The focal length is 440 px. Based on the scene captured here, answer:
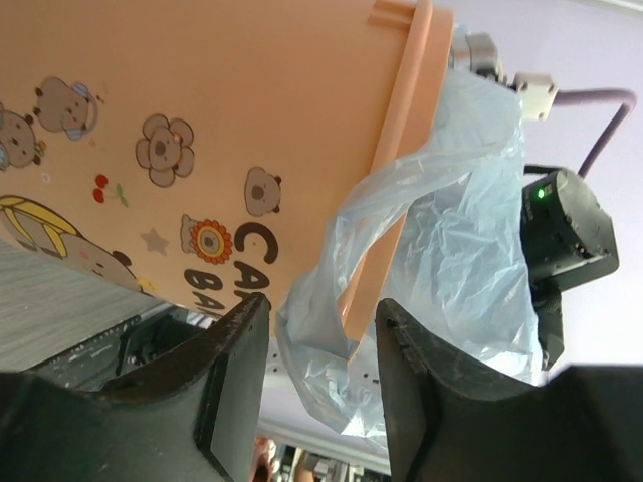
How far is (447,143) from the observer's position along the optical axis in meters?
0.175

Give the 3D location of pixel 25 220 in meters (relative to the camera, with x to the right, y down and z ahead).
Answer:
(-0.154, -0.011, 0.226)

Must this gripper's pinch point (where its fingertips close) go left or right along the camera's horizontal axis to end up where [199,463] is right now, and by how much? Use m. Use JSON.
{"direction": "left", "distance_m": 0.019}

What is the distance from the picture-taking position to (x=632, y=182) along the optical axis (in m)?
0.844

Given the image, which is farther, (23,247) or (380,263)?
(23,247)

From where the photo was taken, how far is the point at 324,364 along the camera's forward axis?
0.512 ft

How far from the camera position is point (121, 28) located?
0.195 meters

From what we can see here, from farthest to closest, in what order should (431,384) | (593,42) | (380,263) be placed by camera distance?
(593,42)
(380,263)
(431,384)

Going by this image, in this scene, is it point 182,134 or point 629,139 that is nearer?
point 182,134

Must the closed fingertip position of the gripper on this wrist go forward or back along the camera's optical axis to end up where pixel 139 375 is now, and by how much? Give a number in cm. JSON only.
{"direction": "back", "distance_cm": 7.4}

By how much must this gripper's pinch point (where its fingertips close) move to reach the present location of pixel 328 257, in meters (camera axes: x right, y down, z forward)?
(0.003, -0.013, 0.005)

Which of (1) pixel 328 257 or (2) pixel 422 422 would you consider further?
(1) pixel 328 257

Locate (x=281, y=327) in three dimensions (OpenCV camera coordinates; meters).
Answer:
(-0.015, 0.032, 0.161)

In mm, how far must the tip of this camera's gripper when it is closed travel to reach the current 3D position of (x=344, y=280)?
12

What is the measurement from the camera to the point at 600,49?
0.820 m

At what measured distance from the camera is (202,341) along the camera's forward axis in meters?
0.096

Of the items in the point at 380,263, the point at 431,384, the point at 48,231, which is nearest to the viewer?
the point at 431,384

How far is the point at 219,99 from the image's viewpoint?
0.618 ft

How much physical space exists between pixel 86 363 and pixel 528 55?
0.903 metres

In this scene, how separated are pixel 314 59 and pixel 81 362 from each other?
0.409 metres

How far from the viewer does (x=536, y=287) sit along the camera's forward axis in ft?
0.935

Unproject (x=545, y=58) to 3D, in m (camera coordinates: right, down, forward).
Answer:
(0.437, -0.356, 0.837)

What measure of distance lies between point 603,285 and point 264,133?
928mm

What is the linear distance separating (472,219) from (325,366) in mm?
89

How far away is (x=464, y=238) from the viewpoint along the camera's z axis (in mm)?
186

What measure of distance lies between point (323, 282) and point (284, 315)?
2.0 centimetres
